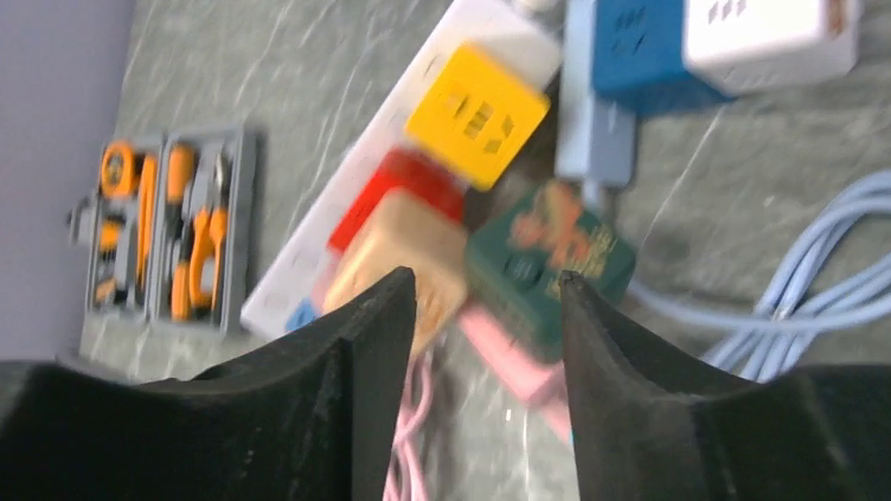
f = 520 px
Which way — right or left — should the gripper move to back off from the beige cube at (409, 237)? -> right
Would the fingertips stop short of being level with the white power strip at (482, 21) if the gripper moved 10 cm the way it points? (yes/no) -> yes
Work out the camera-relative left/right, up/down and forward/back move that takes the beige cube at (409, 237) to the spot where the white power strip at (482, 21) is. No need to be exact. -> right: 3 cm / up: 13 cm / forward: 8 cm
